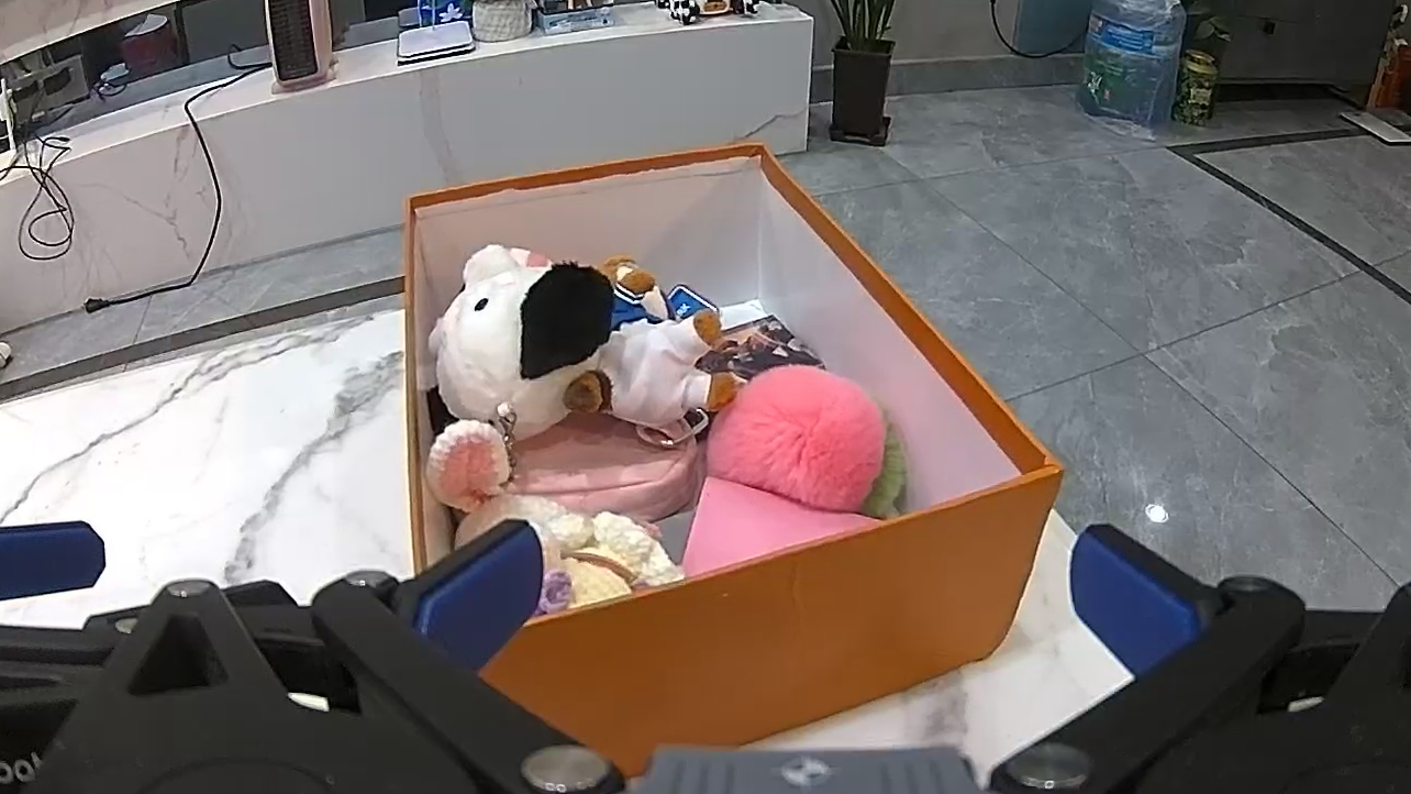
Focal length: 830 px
Query: Give a pixel on a pink pouch, and its distance along the optical axis in cm.
Result: x=606, y=475, 36.4cm
Query: Find a white plush dog and give the pixel.
Result: x=540, y=354
Query: Teleop here, how wide is the pink pompom so I can set the jaws (cm)?
Result: about 7.6cm
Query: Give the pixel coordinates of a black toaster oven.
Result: I'd need a view that shows the black toaster oven, and this one doesn't.
